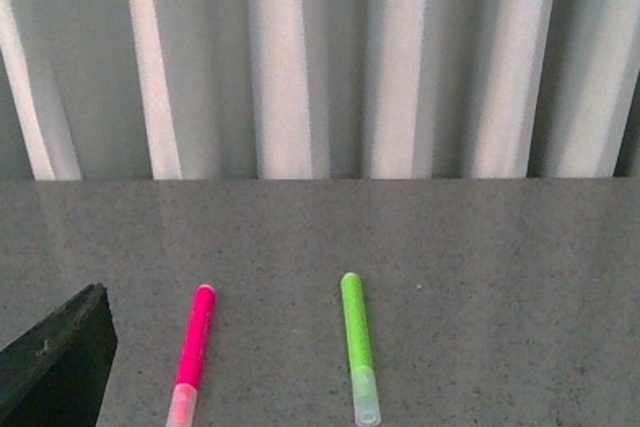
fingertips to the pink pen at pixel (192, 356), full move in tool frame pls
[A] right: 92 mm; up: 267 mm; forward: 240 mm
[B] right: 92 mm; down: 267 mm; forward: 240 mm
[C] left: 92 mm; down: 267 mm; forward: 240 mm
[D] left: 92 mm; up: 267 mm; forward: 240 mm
C
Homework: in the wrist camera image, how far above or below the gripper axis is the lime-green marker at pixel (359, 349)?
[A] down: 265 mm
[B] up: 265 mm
A
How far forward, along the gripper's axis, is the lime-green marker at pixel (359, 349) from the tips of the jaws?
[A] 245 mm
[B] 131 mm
A
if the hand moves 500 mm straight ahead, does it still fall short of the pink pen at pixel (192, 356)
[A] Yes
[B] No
B
